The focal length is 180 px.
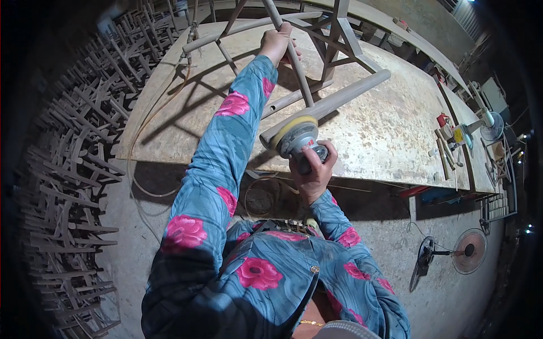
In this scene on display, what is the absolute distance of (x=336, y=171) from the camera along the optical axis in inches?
25.12

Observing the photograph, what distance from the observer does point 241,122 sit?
24.3cm

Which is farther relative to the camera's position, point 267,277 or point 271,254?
point 271,254

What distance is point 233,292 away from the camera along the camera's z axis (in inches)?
5.63

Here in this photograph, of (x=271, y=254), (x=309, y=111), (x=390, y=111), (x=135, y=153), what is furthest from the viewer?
(x=390, y=111)

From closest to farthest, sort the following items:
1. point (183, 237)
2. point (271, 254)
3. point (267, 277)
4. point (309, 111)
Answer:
1. point (183, 237)
2. point (267, 277)
3. point (271, 254)
4. point (309, 111)

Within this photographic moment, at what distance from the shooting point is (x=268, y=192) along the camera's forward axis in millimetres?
1345

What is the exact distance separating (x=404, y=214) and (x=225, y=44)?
206.4cm

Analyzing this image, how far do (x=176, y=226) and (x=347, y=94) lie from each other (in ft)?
1.533

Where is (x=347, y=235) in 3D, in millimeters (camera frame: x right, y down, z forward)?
(172, 139, 346)

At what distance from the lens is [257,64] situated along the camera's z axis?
9.86 inches

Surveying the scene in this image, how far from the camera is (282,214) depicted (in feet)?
4.299

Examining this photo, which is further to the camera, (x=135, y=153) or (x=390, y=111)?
(x=390, y=111)

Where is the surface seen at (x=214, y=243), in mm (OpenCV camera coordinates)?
(-63, 77, 178)

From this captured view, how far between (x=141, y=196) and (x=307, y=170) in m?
1.532

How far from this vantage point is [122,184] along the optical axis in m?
1.233

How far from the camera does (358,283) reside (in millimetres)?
195

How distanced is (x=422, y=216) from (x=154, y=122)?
2.432 metres

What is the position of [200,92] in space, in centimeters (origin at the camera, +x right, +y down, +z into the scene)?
(-32.9, -38.2, 70.6)

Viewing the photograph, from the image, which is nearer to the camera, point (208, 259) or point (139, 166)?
point (208, 259)

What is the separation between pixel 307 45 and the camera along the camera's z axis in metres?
0.843

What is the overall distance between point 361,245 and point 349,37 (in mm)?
675

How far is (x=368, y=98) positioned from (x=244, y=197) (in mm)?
1017
